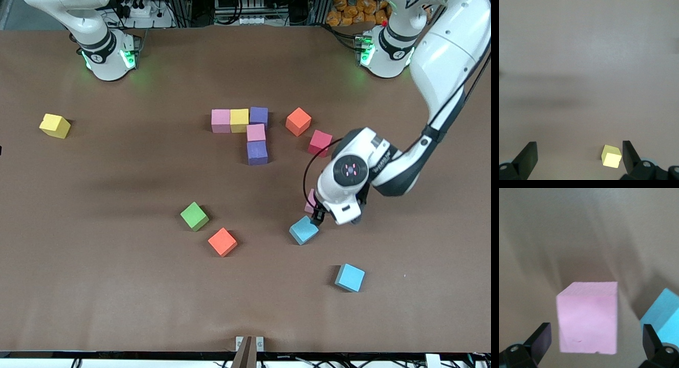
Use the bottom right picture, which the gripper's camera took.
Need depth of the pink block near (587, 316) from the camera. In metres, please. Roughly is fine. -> 0.16 metres
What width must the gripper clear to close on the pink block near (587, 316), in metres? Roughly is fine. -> 0.06 metres
